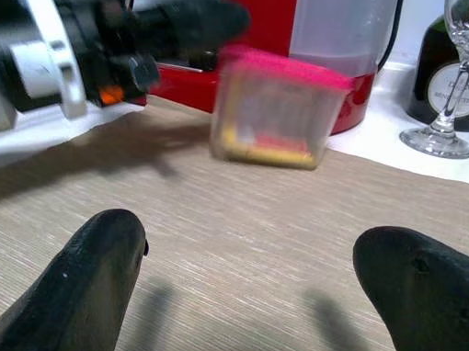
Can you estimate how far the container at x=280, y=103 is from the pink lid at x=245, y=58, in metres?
around 0.039 m
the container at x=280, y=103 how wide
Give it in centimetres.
around 8.7 cm
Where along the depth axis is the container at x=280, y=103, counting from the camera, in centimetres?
around 25.9 cm
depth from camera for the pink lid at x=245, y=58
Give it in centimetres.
around 24.9 cm
